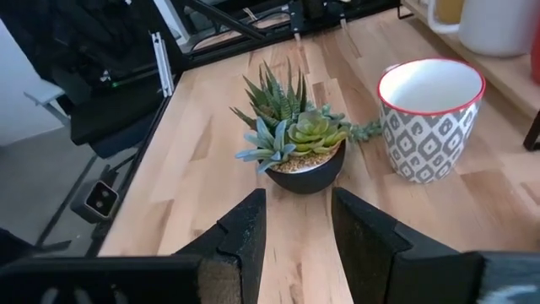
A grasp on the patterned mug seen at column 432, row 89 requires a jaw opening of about 0.08 m.
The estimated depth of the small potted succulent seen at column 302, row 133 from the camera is 0.29 m.
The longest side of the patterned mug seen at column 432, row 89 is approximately 0.12 m.
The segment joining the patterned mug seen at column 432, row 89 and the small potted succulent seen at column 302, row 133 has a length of 0.14 m.
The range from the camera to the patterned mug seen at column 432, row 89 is 0.27 m.
